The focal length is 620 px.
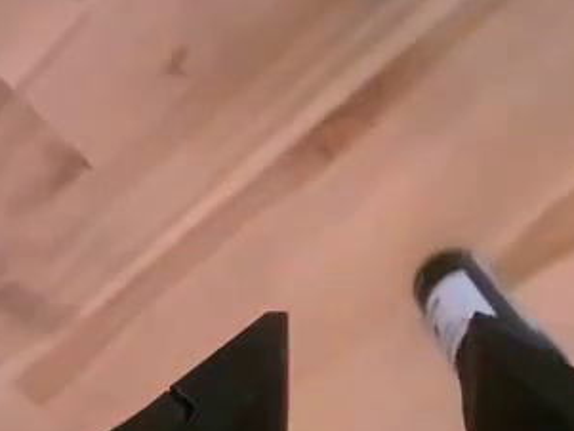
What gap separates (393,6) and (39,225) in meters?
0.16

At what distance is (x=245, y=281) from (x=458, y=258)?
0.09 m

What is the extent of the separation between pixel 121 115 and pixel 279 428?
170 mm

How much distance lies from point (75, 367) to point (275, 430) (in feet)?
0.70

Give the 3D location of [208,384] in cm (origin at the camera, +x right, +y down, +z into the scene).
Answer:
(-1.0, 2.1, 7.6)

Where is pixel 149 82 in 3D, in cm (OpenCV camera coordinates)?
(-5.0, -4.8, 23.1)

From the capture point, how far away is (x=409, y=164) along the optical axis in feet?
0.82

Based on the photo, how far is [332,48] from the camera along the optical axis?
0.23 m

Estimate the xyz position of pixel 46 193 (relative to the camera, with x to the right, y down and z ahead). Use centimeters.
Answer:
(-9.2, -0.8, 24.4)

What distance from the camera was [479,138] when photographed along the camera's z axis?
0.815ft

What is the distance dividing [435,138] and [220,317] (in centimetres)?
11.9

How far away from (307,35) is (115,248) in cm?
11.3

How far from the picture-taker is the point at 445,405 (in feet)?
0.97

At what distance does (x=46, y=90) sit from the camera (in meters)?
0.23

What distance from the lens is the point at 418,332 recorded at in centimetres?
28.0

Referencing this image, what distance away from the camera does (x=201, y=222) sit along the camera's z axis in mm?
252

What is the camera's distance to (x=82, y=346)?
0.27m

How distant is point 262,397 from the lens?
7.5 cm
